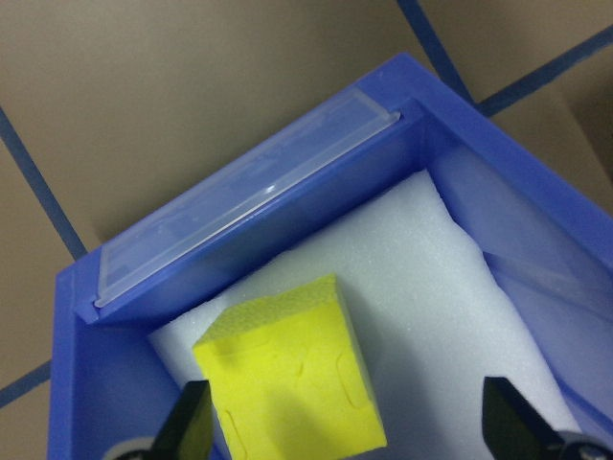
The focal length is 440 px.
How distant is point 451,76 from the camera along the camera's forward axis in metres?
0.250

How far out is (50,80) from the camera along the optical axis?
0.869 ft

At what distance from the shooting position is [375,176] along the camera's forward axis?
213 millimetres

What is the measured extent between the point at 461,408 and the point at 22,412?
0.269 meters

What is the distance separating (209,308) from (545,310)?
0.162 m

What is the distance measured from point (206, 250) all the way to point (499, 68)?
0.618ft

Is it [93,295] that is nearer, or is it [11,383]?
[93,295]

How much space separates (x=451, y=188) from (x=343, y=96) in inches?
2.66

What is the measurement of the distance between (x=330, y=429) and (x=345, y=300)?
0.235 feet

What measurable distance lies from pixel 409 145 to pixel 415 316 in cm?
8.9

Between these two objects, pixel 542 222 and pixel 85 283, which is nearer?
pixel 542 222

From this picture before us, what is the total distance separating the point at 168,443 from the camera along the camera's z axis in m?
0.109

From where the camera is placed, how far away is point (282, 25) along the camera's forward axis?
10.00 inches

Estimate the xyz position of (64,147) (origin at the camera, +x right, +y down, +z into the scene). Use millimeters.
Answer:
(-149, -50, 268)

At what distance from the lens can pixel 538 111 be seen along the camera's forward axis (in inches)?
9.79

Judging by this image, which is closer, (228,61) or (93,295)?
(93,295)

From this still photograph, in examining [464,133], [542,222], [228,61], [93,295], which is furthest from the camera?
[228,61]

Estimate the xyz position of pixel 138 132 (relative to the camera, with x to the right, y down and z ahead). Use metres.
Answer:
(-0.103, -0.058, 0.264)

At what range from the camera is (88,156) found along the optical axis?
0.267 m

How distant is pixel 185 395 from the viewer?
0.424 ft

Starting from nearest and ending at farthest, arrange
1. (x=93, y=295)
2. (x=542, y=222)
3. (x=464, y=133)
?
(x=542, y=222), (x=464, y=133), (x=93, y=295)

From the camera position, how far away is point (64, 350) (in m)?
0.194

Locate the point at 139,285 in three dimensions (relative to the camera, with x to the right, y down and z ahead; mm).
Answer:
(-79, 25, 204)
